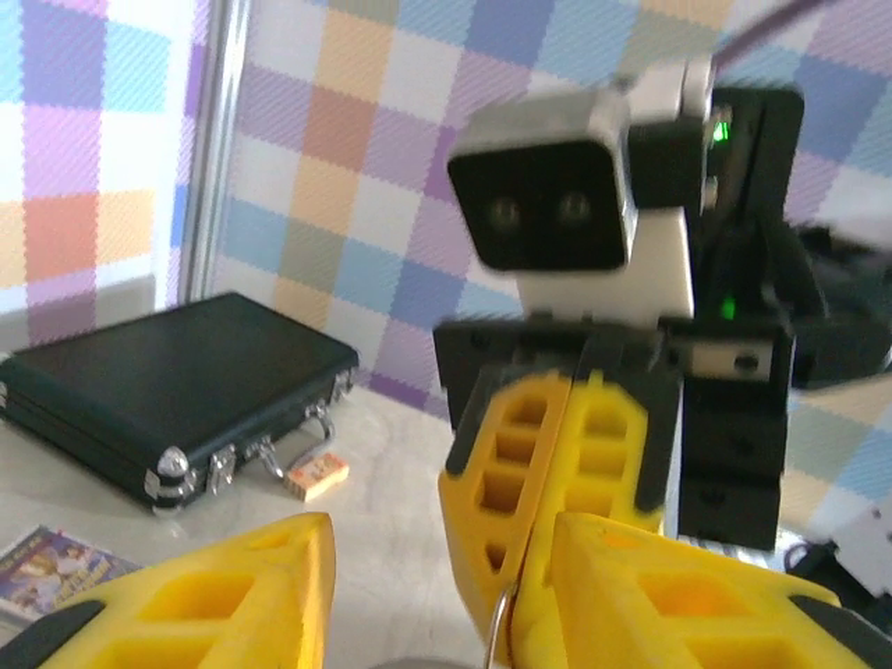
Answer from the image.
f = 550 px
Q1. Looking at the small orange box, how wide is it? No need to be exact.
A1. The physical width of the small orange box comes out to 3 centimeters.

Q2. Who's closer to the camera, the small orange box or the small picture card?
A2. Of the small orange box and the small picture card, the one in front from the camera's view is the small picture card.

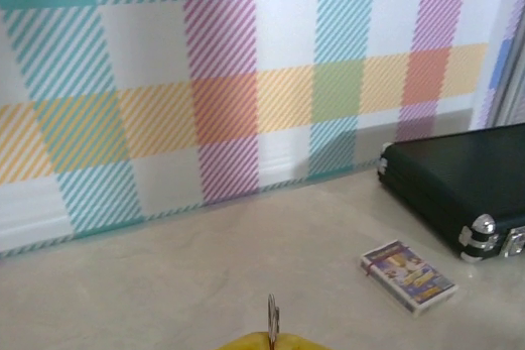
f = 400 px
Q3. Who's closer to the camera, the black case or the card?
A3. Of the black case and the card, the one in front from the camera's view is the card.

